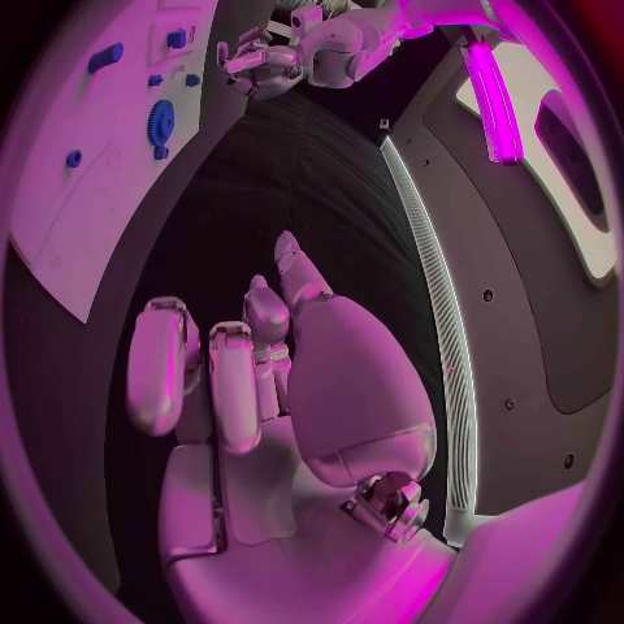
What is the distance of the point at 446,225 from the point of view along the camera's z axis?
1292mm

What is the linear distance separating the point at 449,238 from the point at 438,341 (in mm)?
801

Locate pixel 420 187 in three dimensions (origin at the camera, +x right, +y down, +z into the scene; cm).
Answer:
(134.9, -118.4, 161.2)

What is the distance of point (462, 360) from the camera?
102.5 centimetres

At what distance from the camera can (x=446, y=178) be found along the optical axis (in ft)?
4.175

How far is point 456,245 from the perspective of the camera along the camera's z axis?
1191 millimetres

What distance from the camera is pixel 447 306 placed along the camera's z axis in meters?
1.159

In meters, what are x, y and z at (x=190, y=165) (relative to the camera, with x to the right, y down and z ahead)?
(-0.286, -0.290, 0.318)

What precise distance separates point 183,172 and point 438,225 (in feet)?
6.484

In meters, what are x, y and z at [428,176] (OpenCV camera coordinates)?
(1.419, -1.274, 1.509)

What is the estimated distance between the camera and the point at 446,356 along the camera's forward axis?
1.092m

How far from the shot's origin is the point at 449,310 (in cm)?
114.8

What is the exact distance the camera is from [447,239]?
4.180 ft

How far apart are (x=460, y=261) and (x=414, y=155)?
4.729ft

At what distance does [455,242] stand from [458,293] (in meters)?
0.401

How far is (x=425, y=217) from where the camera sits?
1.440 m
